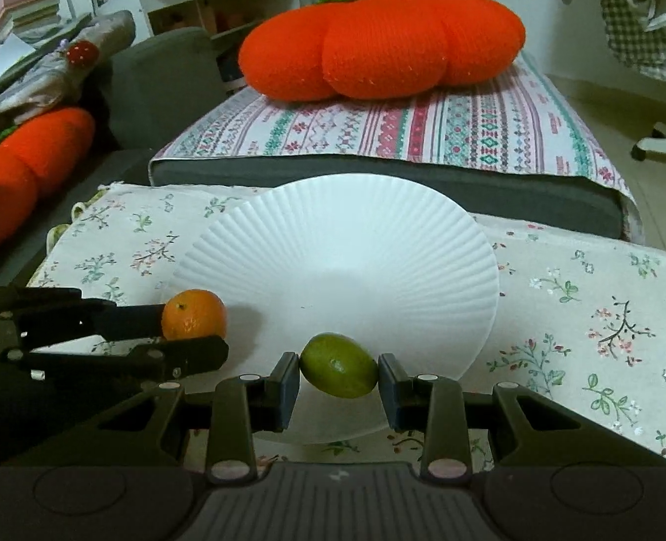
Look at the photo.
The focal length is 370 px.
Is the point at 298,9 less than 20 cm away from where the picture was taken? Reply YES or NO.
NO

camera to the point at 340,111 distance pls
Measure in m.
0.377 m

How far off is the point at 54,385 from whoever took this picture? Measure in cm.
9.6 cm

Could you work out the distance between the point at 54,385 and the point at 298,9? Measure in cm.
49.3 cm

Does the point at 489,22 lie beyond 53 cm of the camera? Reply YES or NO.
NO

